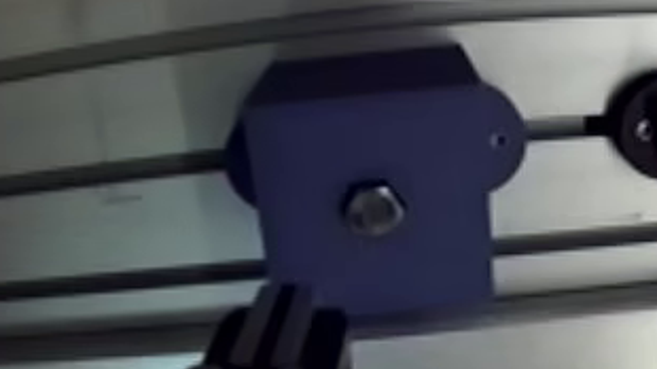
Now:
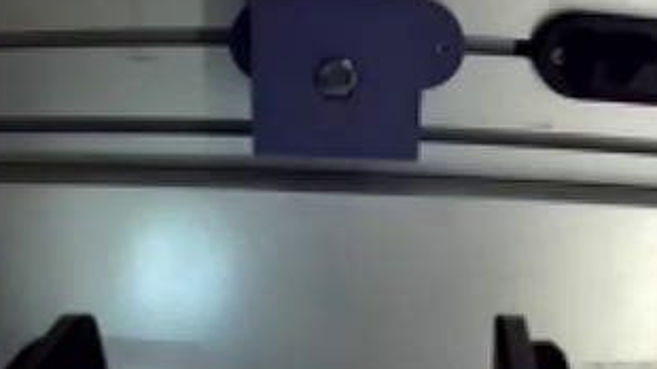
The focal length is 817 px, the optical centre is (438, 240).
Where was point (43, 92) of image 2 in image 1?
[8, 251]
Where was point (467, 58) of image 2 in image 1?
[530, 148]
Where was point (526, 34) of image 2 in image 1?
[599, 108]
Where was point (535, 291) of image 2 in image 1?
out of view
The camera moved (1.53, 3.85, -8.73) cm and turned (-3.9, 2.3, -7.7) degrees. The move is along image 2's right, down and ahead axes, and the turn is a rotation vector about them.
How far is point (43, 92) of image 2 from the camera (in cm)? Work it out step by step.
In image 1: (8, 251)
Lens distortion: too large to triangulate
Depth ≈ 40.9 cm
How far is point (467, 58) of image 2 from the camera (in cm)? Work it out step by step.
In image 1: (530, 148)
Lens distortion: small
With the camera's turn undone = (530, 148) rotated by (3.9, -2.3, 7.7) degrees = (513, 103)
Shift in x = 513 − 467 = 46 px
Pixels from centre = 513 − 438 = 75 px
Depth = (focal length × move right − pixels from centre × move ahead) / shift = (817 × 1.53 − 75 × (-8.73)) / 46 = (1250.01 − (-654.75)) / 46 = 1904.76 / 46 = 41.4 cm
